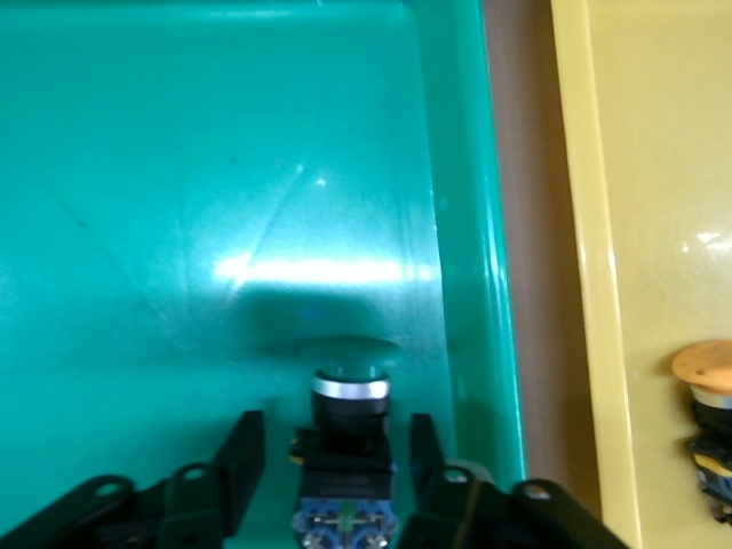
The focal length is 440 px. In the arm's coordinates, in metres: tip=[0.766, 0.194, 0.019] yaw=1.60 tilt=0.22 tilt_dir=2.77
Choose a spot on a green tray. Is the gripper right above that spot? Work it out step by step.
Green tray: pixel (172, 172)
Going straight down, the gripper lands at: (339, 437)
Gap right in the image ~ -0.069 m
Gap up in the image ~ 0.105 m
Image right, in the arm's axes = (cos(yaw), sin(yaw)) = (cos(1.60), sin(1.60)) = (-0.029, 1.000)
Image up, in the arm's axes = (-sin(yaw), cos(yaw)) = (-1.000, -0.029)
Move = gap right * image right + gap up * image up = -0.069 * (-0.029, 1.000) + 0.105 * (-1.000, -0.029) = (-0.103, -0.072) m
New position = tip + move = (0.766, 0.194) + (-0.103, -0.072) = (0.663, 0.122) m
Length of the move = sqrt((-0.103)**2 + (-0.072)**2) = 0.126 m
Lined up (within 0.02 m)? 0.126 >= 0.02, so no
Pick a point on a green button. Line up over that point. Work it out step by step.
Green button: pixel (349, 395)
Going straight down, the gripper lands at: (339, 437)
Gap right in the image ~ 0.003 m
Gap up in the image ~ 0.016 m
Image right, in the arm's axes = (cos(yaw), sin(yaw)) = (cos(1.60), sin(1.60)) = (-0.029, 1.000)
Image up, in the arm's axes = (-sin(yaw), cos(yaw)) = (-1.000, -0.029)
Move = gap right * image right + gap up * image up = 0.003 * (-0.029, 1.000) + 0.016 * (-1.000, -0.029) = (-0.016, 0.003) m
New position = tip + move = (0.766, 0.194) + (-0.016, 0.003) = (0.750, 0.197) m
Length of the move = sqrt((-0.016)**2 + 0.003**2) = 0.016 m
Lined up already (within 0.02 m)? 0.016 < 0.02, so yes
